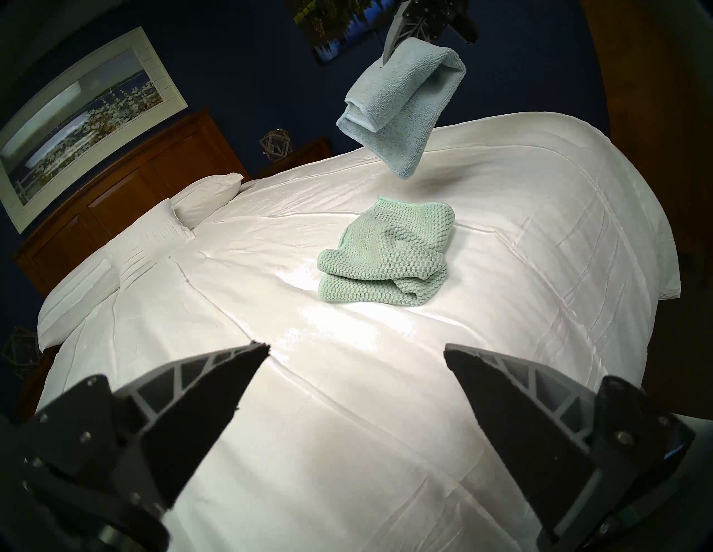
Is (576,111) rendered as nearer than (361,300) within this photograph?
No

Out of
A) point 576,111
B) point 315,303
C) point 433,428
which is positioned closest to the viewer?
point 433,428

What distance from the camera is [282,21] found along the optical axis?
141.2 centimetres

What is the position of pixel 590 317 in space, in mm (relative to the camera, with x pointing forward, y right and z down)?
(249, 247, 44)

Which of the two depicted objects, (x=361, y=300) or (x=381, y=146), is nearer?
(x=361, y=300)

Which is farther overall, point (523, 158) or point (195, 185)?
point (195, 185)

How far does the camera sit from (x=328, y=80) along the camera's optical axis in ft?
5.146

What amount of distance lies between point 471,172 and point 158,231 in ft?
3.819

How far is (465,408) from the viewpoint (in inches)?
7.28

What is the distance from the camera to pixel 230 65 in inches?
67.99

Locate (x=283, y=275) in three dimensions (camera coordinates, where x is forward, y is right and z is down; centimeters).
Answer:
(37.5, -9.8, 0.1)

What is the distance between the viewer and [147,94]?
1.472 m

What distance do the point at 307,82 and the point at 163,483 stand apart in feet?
6.896

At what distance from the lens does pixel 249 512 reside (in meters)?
0.151

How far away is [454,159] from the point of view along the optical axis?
0.426 metres

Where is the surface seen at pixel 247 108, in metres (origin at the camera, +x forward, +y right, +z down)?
(1.879, -0.799, -1.246)

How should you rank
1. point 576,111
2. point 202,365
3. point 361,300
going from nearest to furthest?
point 202,365
point 361,300
point 576,111

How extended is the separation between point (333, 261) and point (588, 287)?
27.5cm

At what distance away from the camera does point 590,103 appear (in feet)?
2.573

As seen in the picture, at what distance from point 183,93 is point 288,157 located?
33.83 inches

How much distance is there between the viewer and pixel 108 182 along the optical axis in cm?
140.1

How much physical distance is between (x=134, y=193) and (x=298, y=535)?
2045mm

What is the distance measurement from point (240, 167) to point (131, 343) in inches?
70.61
